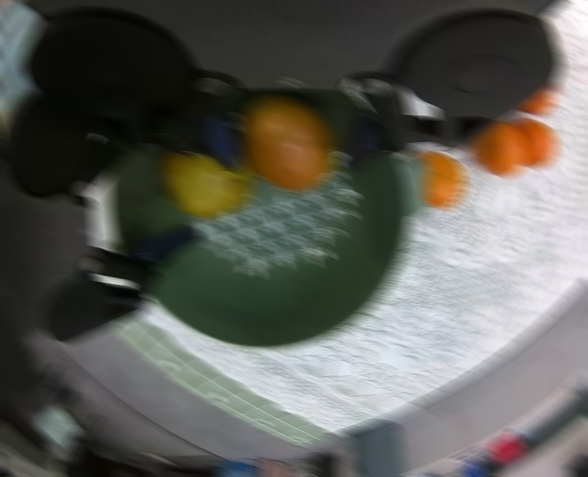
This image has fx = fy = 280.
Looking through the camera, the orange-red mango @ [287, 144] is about 14.7 centimetres away.
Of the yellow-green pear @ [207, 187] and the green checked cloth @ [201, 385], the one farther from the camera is the green checked cloth.
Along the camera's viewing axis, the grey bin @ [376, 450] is 96.4 centimetres out.
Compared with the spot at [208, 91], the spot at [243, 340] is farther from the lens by 14.2 centimetres.
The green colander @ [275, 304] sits 22.6 centimetres from the camera.
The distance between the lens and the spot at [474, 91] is 5.3 centimetres.
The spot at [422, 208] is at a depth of 14.4 centimetres.
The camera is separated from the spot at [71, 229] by 9.5 centimetres.
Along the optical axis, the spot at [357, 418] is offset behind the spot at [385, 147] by 28.1 centimetres.
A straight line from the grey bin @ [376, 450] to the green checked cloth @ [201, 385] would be 114.7 centimetres long.
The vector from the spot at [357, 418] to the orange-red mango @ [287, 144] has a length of 45.2 centimetres.
